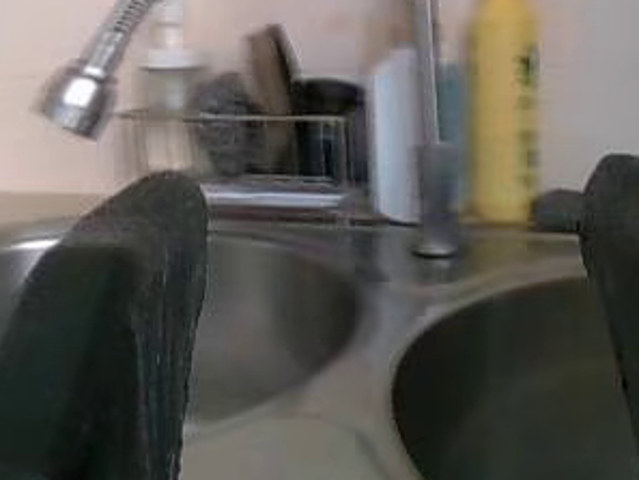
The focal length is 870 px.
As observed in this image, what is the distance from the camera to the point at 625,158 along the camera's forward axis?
4.07 inches

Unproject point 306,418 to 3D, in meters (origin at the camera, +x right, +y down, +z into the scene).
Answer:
(-0.006, 0.075, 0.387)

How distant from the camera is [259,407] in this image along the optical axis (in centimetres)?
40.0

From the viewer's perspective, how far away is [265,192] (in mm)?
685

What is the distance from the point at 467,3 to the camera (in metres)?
0.659

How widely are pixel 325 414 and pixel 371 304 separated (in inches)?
5.55

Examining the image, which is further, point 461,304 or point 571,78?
point 571,78

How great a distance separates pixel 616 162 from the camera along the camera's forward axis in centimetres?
10.4

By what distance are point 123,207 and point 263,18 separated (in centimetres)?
66.7

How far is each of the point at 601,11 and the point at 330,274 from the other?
0.277 metres

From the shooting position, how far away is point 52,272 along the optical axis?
73 mm

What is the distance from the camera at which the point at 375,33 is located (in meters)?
0.697

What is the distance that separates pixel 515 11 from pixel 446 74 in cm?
6.7

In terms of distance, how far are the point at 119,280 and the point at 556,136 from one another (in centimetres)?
62.9

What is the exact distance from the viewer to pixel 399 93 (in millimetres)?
635

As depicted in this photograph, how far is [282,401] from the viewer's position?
16.05 inches

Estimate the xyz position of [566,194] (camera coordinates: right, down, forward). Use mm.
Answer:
(186, -35, 658)

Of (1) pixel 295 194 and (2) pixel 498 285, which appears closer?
(2) pixel 498 285

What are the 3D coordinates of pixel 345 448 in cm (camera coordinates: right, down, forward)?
(1.0, 8.1, 35.8)

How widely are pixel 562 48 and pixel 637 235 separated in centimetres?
59.4
